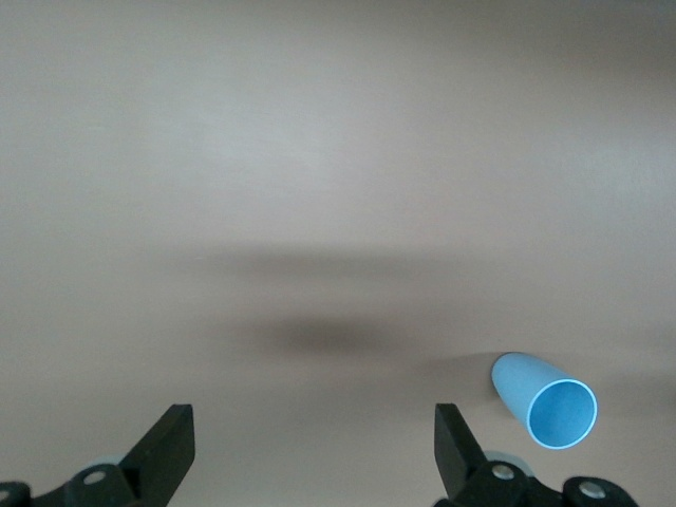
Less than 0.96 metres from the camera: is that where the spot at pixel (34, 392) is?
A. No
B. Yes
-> B.
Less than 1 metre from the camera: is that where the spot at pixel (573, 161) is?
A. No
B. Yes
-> B.
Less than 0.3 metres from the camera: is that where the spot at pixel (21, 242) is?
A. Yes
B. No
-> B.
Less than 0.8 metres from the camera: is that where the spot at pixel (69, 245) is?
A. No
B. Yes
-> B.
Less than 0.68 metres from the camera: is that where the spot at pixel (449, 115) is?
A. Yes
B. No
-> A.
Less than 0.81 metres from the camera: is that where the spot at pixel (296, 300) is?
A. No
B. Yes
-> B.
